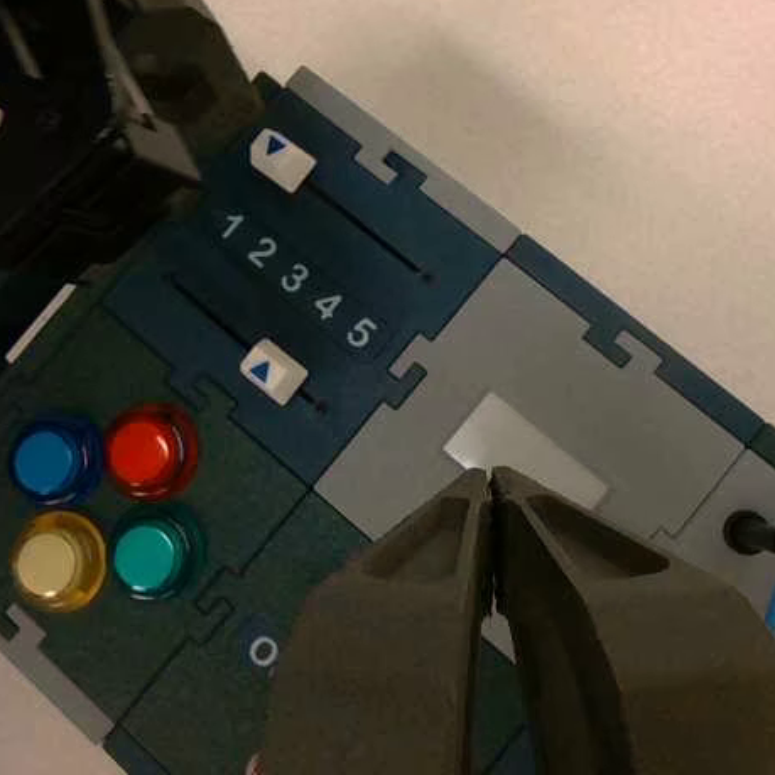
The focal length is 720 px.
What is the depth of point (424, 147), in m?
0.333
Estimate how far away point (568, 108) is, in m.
0.330
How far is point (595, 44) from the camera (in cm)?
33.2
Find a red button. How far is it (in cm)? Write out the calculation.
Position in the image: (152, 433)
Opposite edges: (151, 407), (151, 498)
Span in pixels = 498 − 407 = 91 px
Actual span ≈ 3.0 cm
Depth = focal length × actual span ÷ span in pixels = 720 × 3.0 ÷ 91 = 23.7 cm
